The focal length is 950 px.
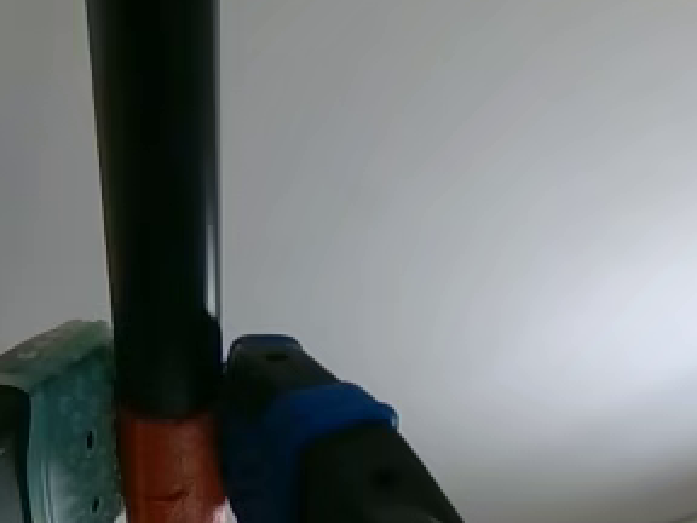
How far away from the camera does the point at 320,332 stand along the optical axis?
2007 millimetres

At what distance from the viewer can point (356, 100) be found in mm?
1450

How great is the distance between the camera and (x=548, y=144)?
1.437m

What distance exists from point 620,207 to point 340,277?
0.552 meters

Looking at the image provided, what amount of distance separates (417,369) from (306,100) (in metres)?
0.768

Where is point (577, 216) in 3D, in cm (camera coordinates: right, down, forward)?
(35.9, -6.8, 154.9)

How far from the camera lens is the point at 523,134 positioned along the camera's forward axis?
4.707ft

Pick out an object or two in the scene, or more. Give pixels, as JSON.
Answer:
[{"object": "rod", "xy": [148, 49]}]

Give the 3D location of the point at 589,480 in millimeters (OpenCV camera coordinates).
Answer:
(568, 522, 2270)

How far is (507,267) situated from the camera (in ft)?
5.559

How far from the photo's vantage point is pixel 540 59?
1319mm

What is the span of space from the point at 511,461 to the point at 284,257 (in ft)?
2.758

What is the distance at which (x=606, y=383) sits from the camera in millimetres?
1913

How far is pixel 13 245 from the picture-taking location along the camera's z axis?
1.917 metres

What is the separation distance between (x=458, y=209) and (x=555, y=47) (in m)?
0.368
